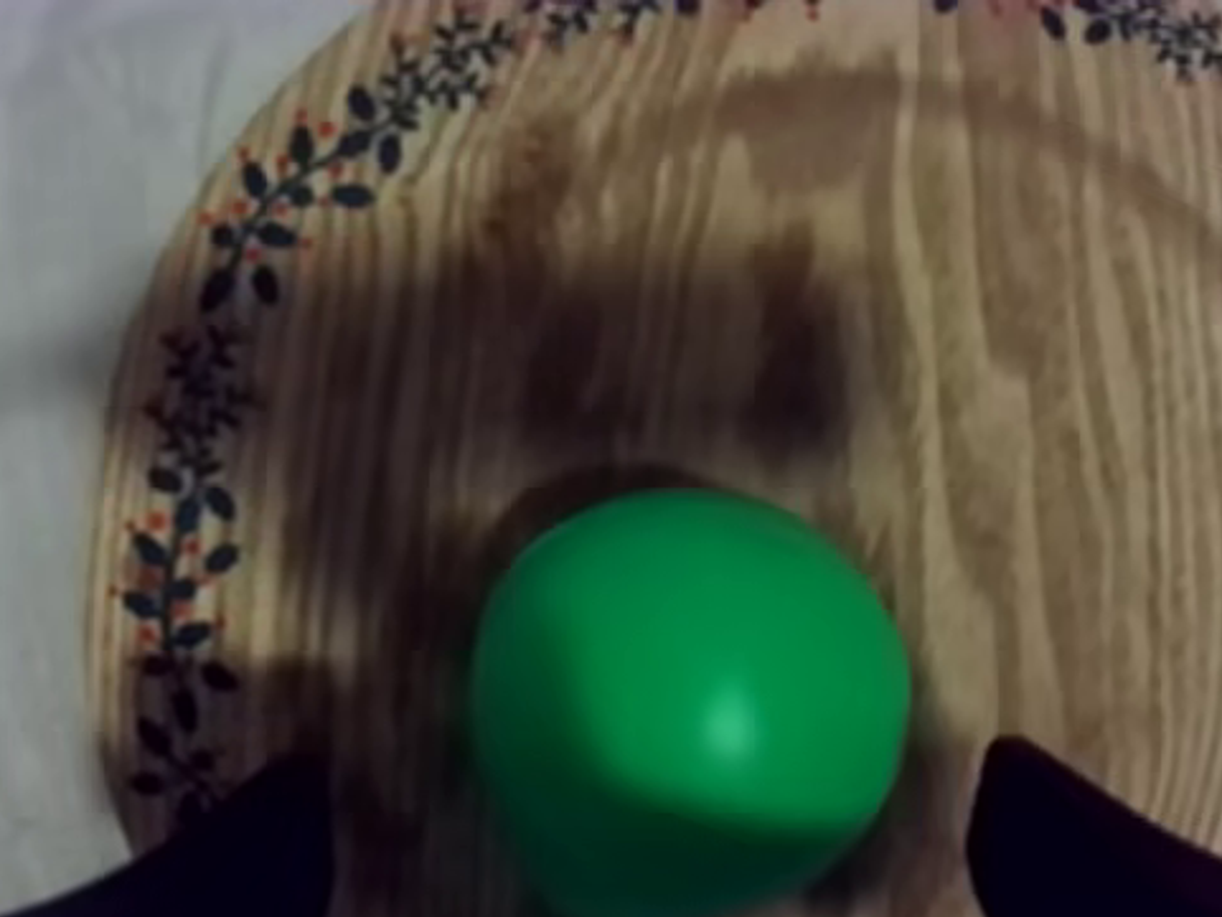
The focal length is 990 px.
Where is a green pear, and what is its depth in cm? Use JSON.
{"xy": [689, 707], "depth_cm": 13.5}
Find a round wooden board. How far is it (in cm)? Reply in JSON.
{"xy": [1103, 407], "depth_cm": 18.7}
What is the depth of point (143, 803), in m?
0.187
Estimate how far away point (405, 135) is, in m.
0.185
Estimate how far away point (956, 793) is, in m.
0.189
